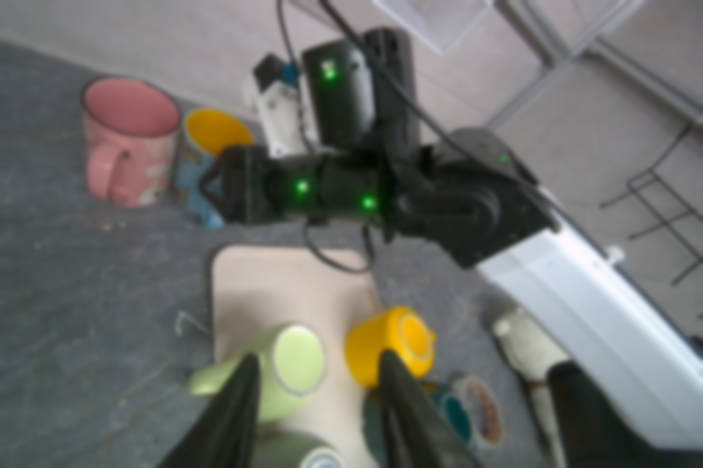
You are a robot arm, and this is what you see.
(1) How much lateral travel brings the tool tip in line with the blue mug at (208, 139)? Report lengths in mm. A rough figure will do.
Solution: left: 149 mm
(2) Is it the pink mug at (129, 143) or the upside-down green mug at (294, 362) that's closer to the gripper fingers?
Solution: the upside-down green mug
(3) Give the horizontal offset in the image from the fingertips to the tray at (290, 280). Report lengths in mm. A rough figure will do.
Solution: left: 41 mm
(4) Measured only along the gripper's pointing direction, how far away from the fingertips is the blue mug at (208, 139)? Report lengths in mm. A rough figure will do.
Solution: roughly 311 mm
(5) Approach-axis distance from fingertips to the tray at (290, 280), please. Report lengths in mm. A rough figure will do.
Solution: roughly 258 mm
